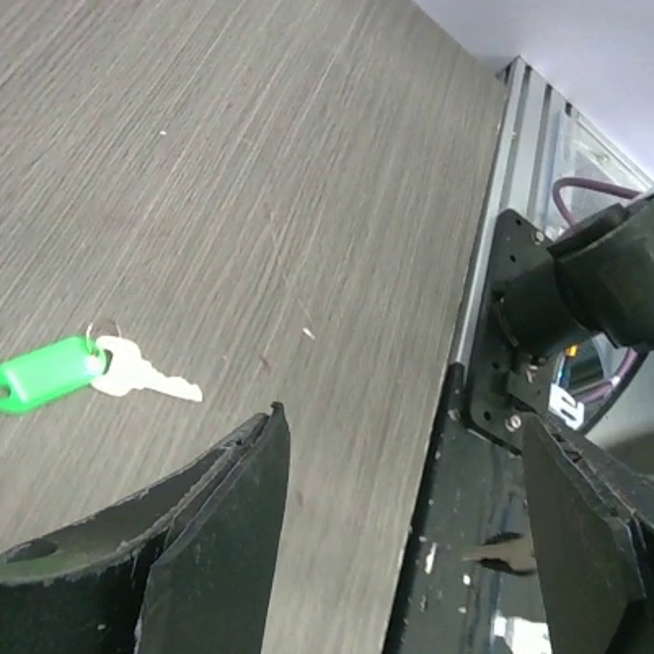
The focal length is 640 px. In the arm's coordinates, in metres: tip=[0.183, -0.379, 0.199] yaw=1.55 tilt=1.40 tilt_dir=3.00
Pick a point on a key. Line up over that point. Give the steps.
Key: at (131, 372)
Spot straight below the gripper: (168, 553)
Offset right in the picture: about -0.032 m
Offset up in the picture: about 0.077 m
Picture right, in the arm's axes = (cos(yaw), sin(yaw)) = (cos(1.55), sin(1.55)) = (0.021, 1.000)
Picture up, in the arm's axes = (-sin(yaw), cos(yaw)) = (-1.000, 0.021)
Move = offset right * picture right + offset up * picture up = -0.032 * (0.021, 1.000) + 0.077 * (-1.000, 0.021) = (-0.078, -0.030) m
Target = tip + move = (0.183, -0.379) + (-0.078, -0.030) = (0.105, -0.409) m
Distance to move = sqrt((-0.078)^2 + (-0.030)^2) = 0.084 m
Lined up already (within 0.02 m)? 0.084 >= 0.02, so no
